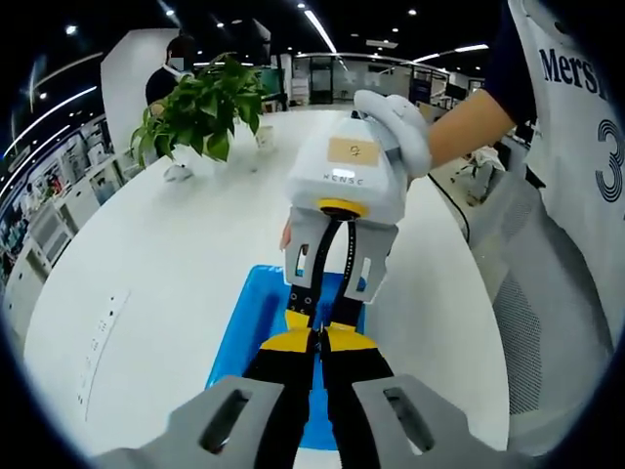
- distance from camera to the spot at pixel column 411, row 69: 397.8 cm
- the container at column 249, row 313 depth (from camera): 19.9 cm
- the spot at pixel column 444, row 299 camera depth: 23.3 cm
- the spot at pixel column 352, row 265 distance to camera: 15.6 cm
- camera range to the spot at pixel column 244, row 126: 108.0 cm
- point-to-point distance the container at column 249, row 313–the spot at pixel column 436, row 112: 549.5 cm
